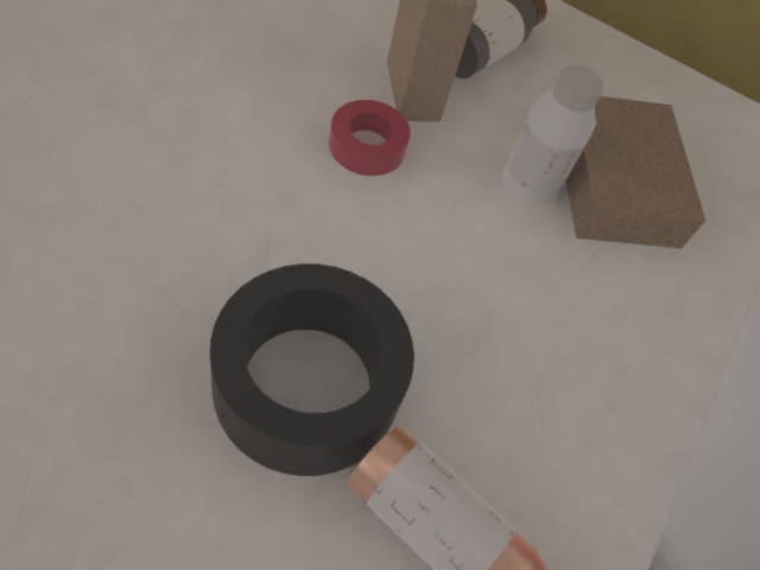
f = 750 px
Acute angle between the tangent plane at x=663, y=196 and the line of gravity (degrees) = 90
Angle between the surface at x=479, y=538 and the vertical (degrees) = 84
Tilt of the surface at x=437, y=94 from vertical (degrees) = 0
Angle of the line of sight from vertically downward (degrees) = 34
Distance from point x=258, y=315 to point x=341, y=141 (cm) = 17.0
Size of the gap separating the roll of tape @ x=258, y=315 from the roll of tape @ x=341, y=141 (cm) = 11.7
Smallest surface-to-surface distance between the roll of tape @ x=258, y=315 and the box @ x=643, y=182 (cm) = 17.4
